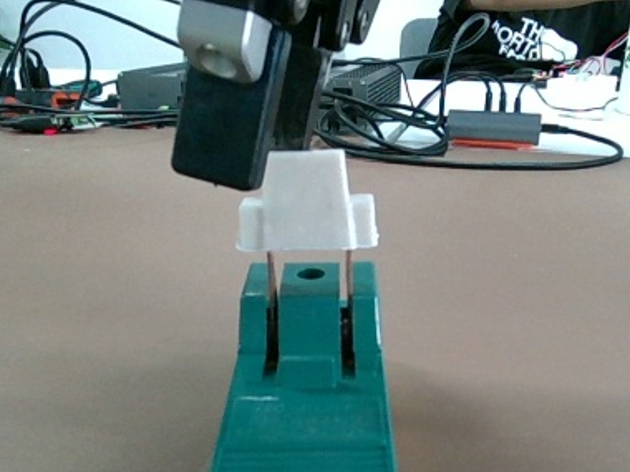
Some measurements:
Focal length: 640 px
how much farther the spot at (108, 431) is than the spot at (271, 181) - 45 mm
nearer of the spot at (450, 416) and the spot at (198, 217) - the spot at (450, 416)
farthest of the spot at (360, 202) and the spot at (121, 345) - the spot at (121, 345)
the spot at (453, 133) z-depth - 654 mm
